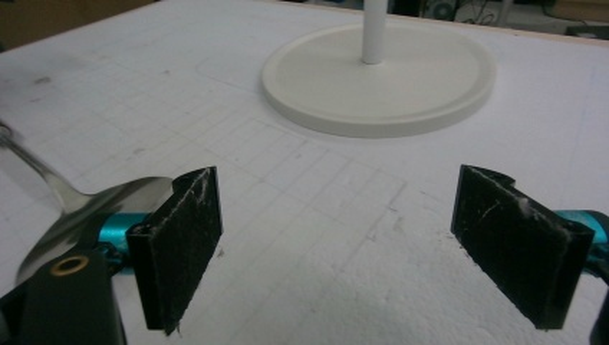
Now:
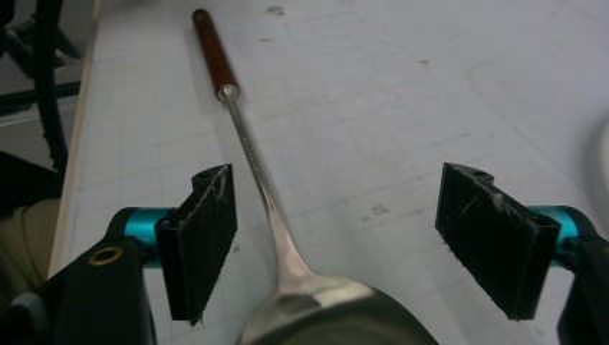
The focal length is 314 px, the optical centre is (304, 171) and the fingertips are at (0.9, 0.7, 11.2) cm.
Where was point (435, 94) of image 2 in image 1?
[175, 84]
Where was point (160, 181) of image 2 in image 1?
out of view
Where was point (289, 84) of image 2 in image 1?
[61, 117]
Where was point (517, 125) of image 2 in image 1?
[227, 81]
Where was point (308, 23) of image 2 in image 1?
[73, 80]
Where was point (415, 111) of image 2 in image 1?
[161, 97]
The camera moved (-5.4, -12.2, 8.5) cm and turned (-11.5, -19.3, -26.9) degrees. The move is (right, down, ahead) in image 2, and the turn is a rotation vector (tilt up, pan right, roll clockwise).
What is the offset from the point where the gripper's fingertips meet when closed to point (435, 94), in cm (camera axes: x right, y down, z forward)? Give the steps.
In image 1: (175, 84)
Lens distortion: small
With the camera's turn undone = (175, 84) rotated by (11.5, 19.3, 26.9) degrees = (347, -8)
Shift in y = -8 - 94 = -102 px
Pixels from centre = -8 - 171 = -179 px
Depth = (focal length × move down - pixels from centre × move ahead) / shift = (314 × (-12.2) - (-179) × 8.5) / (-102) = (-3830.8 - (-1521.5)) / (-102) = -2309.3 / (-102) = 22.6 cm
Right of the camera ≈ 9.6 cm
Down from the camera ≈ -5.6 cm
From the fingertips = (right, down, depth) - fingertips = (9.6, -5.6, 22.6) - (0.9, 0.7, 11.2) = (8.7, -6.3, 11.4) cm
Between the fingers? no
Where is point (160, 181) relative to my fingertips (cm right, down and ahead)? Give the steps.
In image 1: out of view, so can't triangulate
Depth by eye ≈ 18.4 cm
Right of the camera = (x - centre x) × depth / focal length = (160 - 304) × 18.4 / 314 = -8.4 cm
Down from the camera = (y - centre y) × depth / focal length = (181 - 171) × 18.4 / 314 = 0.6 cm
From the fingertips = (right, down, depth) - fingertips = (-8.4, 0.6, 18.4) - (0.9, 0.7, 11.2) = (-9.3, -0.1, 7.2) cm
Between the fingers? no
